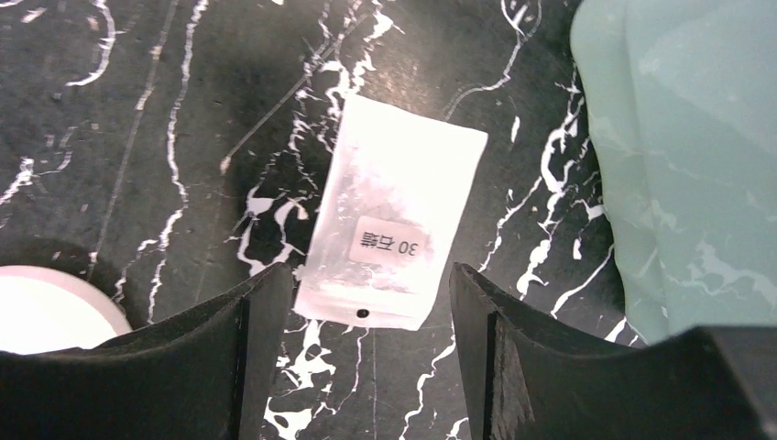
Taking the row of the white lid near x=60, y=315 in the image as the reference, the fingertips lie above it.
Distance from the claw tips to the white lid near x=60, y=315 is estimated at 116 millimeters.
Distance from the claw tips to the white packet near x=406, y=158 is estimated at 47 millimeters.
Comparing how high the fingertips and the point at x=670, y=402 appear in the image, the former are higher.
